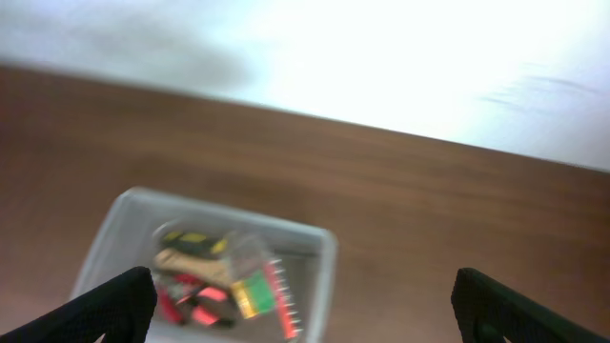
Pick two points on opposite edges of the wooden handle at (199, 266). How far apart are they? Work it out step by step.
Physical span: about 12.6 cm
Endpoints: (156, 255), (229, 275)
Span in the image = sqrt((229 - 156)^2 + (275 - 255)^2) = 76 px
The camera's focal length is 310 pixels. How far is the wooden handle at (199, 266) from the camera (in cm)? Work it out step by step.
Distance = focal length * physical span / span in the image = 310 * 12.6 / 76 = 51.4 cm
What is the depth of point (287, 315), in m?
0.473
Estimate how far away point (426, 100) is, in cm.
51.8
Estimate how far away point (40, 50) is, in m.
0.631
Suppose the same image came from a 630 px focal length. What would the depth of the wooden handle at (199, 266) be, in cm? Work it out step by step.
Distance = focal length * physical span / span in the image = 630 * 12.6 / 76 = 104.4 cm
